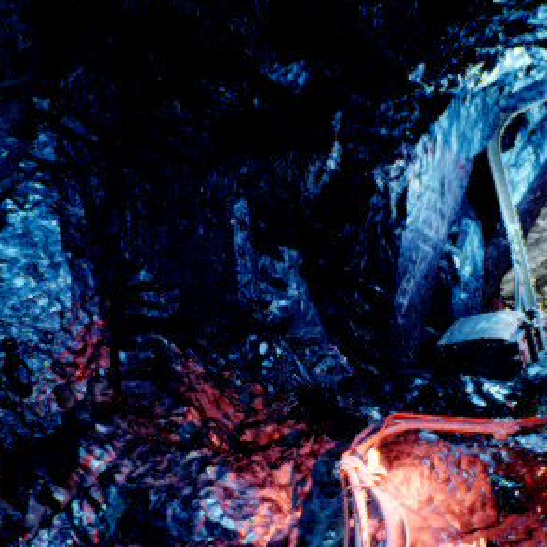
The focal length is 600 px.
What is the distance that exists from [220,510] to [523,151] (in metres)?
8.33

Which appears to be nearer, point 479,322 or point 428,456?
point 428,456

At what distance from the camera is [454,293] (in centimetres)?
969

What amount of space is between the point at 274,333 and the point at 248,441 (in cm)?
189

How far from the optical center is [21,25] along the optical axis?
3639 millimetres

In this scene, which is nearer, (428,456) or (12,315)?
(12,315)

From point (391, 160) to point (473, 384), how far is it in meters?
2.98

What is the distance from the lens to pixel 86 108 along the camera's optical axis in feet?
14.9

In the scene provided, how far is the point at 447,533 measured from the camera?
3.65m

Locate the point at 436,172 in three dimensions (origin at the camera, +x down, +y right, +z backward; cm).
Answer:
(-135, 227, -839)

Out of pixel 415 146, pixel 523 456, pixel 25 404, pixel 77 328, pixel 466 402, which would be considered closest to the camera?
pixel 25 404

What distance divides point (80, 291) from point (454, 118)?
5.93 m

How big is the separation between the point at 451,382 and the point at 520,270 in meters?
3.16

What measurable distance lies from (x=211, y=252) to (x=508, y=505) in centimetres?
368

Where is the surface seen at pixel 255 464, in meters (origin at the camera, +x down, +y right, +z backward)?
(1.45, -0.13, -4.38)

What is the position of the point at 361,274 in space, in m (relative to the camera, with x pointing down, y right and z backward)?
(0.04, 1.19, -7.95)

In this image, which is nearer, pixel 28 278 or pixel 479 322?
pixel 28 278

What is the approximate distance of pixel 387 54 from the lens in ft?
17.7

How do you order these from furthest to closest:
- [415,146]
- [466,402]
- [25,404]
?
1. [415,146]
2. [466,402]
3. [25,404]

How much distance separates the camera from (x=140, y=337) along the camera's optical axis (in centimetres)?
529

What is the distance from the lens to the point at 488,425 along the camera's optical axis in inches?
214

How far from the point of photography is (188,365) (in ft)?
17.9

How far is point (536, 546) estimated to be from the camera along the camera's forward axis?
324 cm
